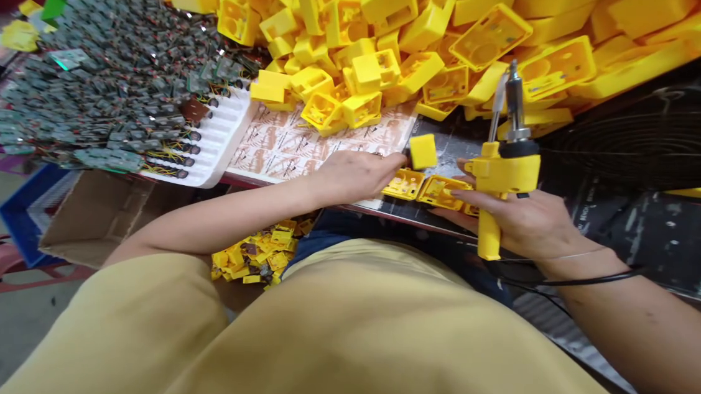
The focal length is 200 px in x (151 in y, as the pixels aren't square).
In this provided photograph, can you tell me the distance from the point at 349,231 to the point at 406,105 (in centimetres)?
30.4

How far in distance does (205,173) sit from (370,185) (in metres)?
0.234

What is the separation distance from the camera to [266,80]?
23.3cm

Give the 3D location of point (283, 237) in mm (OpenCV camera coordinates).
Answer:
(-161, 125, 456)

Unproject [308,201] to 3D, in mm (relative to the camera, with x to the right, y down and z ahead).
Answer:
(-46, 6, 206)

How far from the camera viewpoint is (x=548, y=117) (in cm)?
23.2

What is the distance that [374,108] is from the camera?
256mm

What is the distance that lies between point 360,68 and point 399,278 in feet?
0.959

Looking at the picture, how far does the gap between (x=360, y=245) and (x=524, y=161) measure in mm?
268

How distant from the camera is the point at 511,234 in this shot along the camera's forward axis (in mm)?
202

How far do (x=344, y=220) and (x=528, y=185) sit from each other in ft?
1.009

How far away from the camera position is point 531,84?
20.4cm

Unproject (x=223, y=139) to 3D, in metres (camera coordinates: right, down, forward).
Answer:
(-0.189, -0.112, 0.263)

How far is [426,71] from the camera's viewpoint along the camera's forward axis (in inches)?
8.39

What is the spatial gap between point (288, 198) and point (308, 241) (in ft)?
0.821

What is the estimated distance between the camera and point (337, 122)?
0.843 ft

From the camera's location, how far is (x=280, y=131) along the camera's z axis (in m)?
0.290

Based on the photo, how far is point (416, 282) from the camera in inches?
8.33
